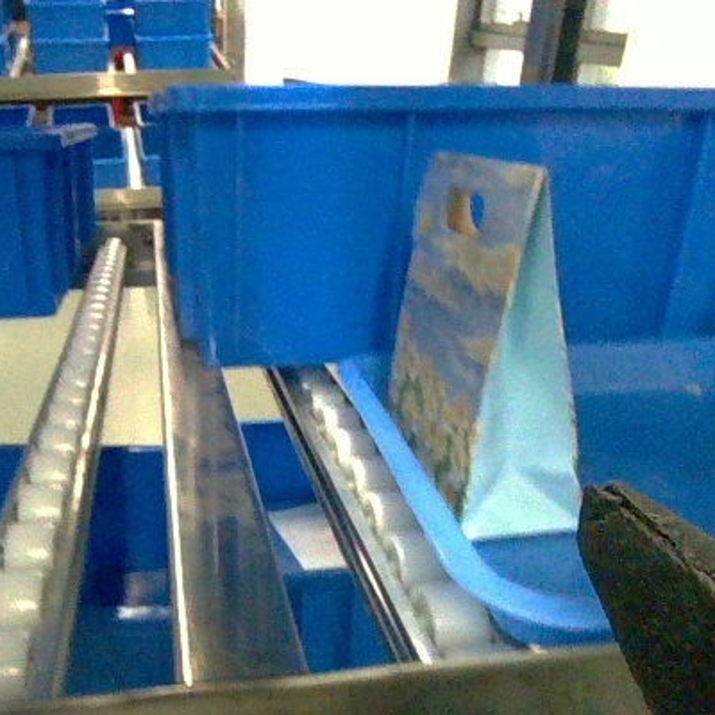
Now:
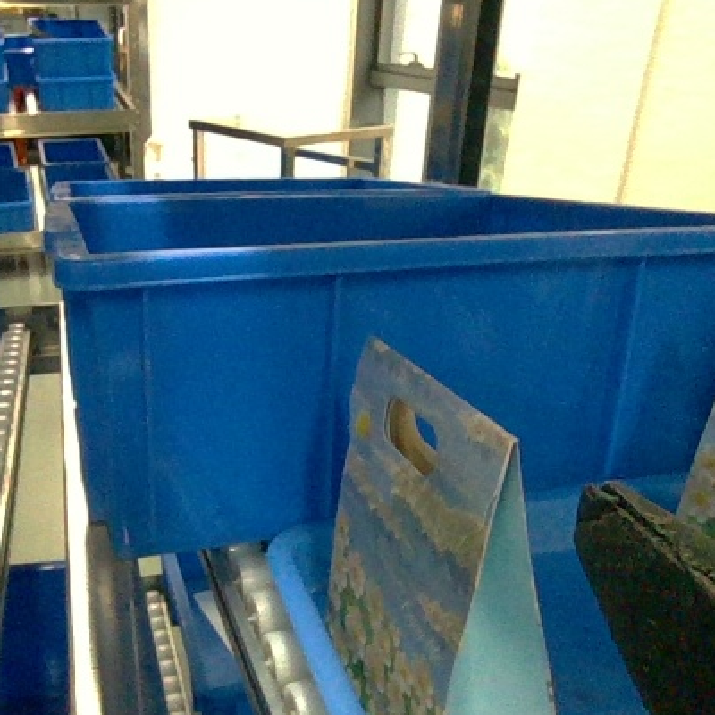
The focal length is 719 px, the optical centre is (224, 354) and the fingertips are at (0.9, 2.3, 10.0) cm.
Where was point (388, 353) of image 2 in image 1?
[449, 156]
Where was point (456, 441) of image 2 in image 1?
[499, 195]
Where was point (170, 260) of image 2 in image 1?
[264, 90]
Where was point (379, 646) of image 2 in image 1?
[429, 408]
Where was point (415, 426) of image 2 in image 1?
[469, 209]
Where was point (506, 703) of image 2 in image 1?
[532, 428]
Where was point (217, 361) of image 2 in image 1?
[299, 188]
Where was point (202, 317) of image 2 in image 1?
[289, 146]
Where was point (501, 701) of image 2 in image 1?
[528, 426]
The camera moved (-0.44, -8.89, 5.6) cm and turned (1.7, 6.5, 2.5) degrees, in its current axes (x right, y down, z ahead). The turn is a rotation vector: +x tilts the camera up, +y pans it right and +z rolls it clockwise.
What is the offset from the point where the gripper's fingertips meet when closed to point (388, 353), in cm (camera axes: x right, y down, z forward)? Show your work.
Same point in image 1: (449, 156)
Lens distortion: small
With the camera's turn undone = (449, 156) rotated by (-1.7, -6.5, -2.5) degrees = (353, 176)
Shift in y = 176 - 353 = -177 px
Pixels from centre = 176 - 354 = -178 px
Depth = (focal length · move down - pixels from centre · move ahead) / shift = (719 · (-8.89) - (-178) · 5.6) / (-177) = (-6391.91 - (-996.8)) / (-177) = -5395.11 / (-177) = 30.5 cm
Right of the camera = (x - centre x) · depth / focal length = (388 - 224) · 30.5 / 719 = 7.0 cm
Down from the camera = (y - centre y) · depth / focal length = (353 - 354) · 30.5 / 719 = 0.0 cm
From the fingertips = (right, down, depth) - fingertips = (7.0, 0.0, 30.5) - (0.9, 2.3, 10.0) = (6.1, -2.3, 20.5) cm
Would the fingertips close on that exact spot? no
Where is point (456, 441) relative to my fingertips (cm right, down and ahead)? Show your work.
Same point in image 1: (499, 195)
Lens distortion: small
With the camera's turn undone = (499, 195) rotated by (-1.7, -6.5, -2.5) degrees = (401, 213)
Shift in y = 213 - 441 = -228 px
Pixels from centre = 213 - 354 = -141 px
Depth = (focal length · move down - pixels from centre · move ahead) / shift = (719 · (-8.89) - (-141) · 5.6) / (-228) = (-6391.91 - (-789.6)) / (-228) = -5602.31 / (-228) = 24.6 cm
Right of the camera = (x - centre x) · depth / focal length = (456 - 224) · 24.6 / 719 = 7.9 cm
Down from the camera = (y - centre y) · depth / focal length = (441 - 354) · 24.6 / 719 = 3.0 cm
From the fingertips = (right, down, depth) - fingertips = (7.9, 3.0, 24.6) - (0.9, 2.3, 10.0) = (7.0, 0.7, 14.6) cm
Would the fingertips close on that exact spot? no
